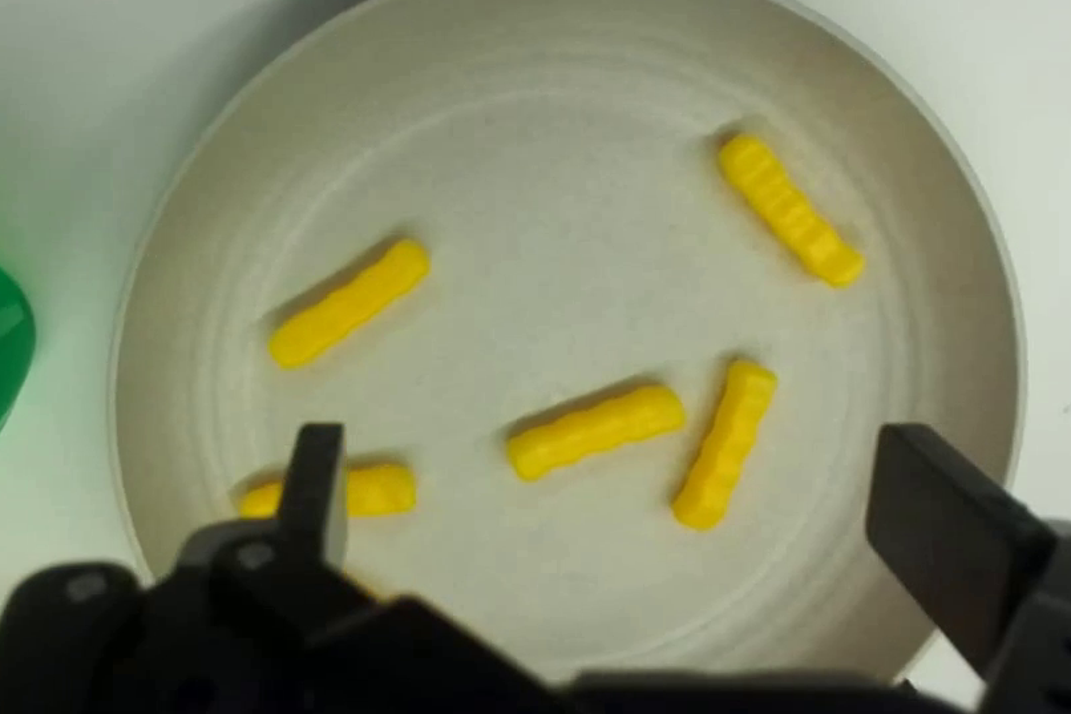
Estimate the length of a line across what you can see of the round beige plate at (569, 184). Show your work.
True size ~ 24.2 cm
Edges: (163, 202), (1015, 427)
Apparent size = sqrt((1015 - 163)**2 + (427 - 202)**2) = 881 px
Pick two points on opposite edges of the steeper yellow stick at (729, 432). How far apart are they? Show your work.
True size ~ 5.3 cm
Edges: (690, 526), (758, 365)
Apparent size = sqrt((758 - 690)**2 + (526 - 365)**2) = 175 px
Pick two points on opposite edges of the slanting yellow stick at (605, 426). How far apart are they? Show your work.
True size ~ 5.4 cm
Edges: (509, 460), (680, 400)
Apparent size = sqrt((680 - 509)**2 + (460 - 400)**2) = 181 px
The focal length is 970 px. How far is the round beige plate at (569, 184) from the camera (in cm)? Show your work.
Depth = focal length * true size / apparent size = 970 * 24.2 / 881 = 26.6 cm
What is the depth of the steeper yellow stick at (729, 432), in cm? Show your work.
Depth = focal length * true size / apparent size = 970 * 5.3 / 175 = 29.4 cm
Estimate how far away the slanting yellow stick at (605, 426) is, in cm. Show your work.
Depth = focal length * true size / apparent size = 970 * 5.4 / 181 = 28.9 cm
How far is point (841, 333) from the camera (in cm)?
29.2
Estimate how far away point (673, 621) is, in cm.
31.6
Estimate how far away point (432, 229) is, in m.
0.28
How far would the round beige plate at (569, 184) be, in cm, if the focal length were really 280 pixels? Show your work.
Depth = focal length * true size / apparent size = 280 * 24.2 / 881 = 7.7 cm
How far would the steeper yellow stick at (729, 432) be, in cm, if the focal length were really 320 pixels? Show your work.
Depth = focal length * true size / apparent size = 320 * 5.3 / 175 = 9.7 cm
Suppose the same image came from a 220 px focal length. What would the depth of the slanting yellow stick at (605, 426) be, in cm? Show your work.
Depth = focal length * true size / apparent size = 220 * 5.4 / 181 = 6.6 cm
